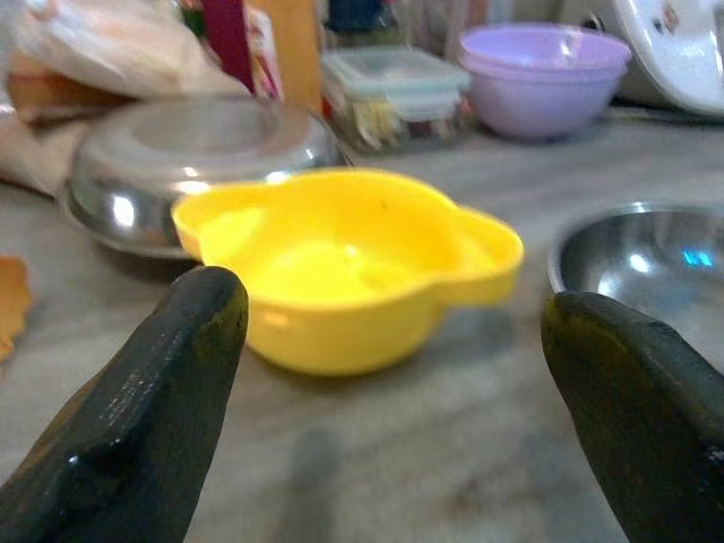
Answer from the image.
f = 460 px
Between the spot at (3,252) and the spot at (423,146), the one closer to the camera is the spot at (3,252).
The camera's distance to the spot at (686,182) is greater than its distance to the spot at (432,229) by 5.1 inches.
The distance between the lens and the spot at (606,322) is 3.1 inches.
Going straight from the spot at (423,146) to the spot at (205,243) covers 10.2 inches.
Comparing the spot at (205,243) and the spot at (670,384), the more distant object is the spot at (205,243).
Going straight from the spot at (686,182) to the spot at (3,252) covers 18.4 inches.
